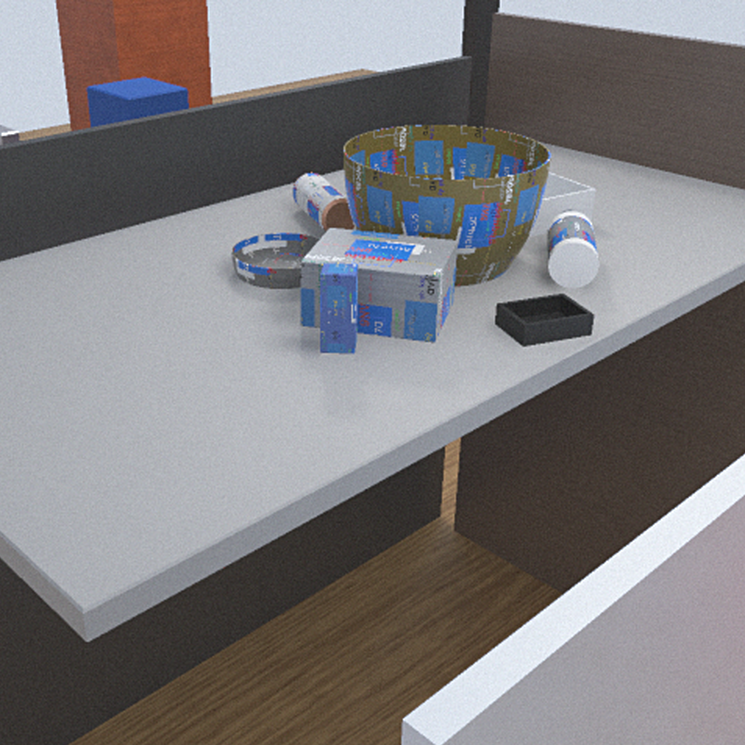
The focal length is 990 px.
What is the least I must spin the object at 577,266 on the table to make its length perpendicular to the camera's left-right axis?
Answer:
7 deg.
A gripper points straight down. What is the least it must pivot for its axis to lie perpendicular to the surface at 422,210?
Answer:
84 deg.
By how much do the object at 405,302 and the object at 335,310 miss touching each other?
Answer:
19 mm.
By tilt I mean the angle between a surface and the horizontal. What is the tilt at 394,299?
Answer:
90 deg.
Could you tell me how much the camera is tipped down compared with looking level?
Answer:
28 deg.
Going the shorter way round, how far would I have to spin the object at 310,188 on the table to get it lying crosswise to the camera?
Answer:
68 deg.
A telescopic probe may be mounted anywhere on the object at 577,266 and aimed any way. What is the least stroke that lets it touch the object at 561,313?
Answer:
76 mm.
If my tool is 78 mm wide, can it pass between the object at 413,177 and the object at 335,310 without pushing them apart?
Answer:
Yes.
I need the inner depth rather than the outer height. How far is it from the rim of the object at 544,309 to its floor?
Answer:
19 mm.
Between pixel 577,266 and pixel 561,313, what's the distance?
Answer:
92 mm.
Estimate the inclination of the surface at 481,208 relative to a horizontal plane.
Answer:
85 deg.
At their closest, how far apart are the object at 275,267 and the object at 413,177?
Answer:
36 mm.
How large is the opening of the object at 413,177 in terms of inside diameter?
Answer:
247 mm.
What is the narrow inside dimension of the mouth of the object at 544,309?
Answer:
51 mm.
